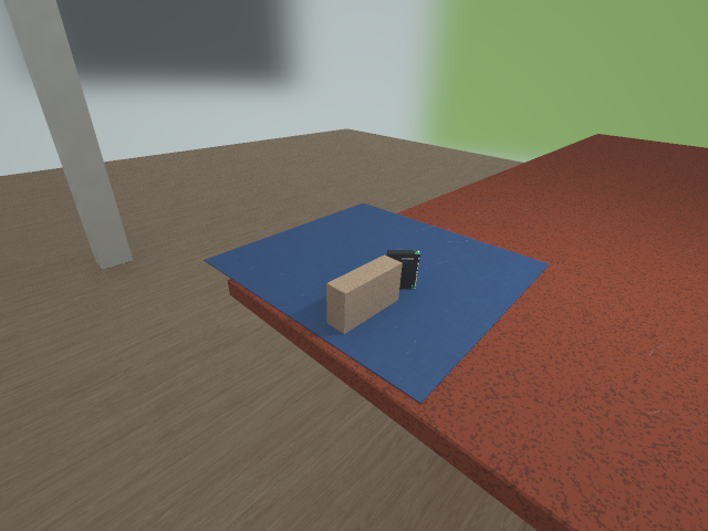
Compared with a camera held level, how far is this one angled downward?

29°

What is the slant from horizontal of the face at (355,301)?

90°

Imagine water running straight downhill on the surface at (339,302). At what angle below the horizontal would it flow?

90°

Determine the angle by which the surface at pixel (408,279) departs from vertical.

0°

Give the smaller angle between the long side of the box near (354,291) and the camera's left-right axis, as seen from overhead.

46°

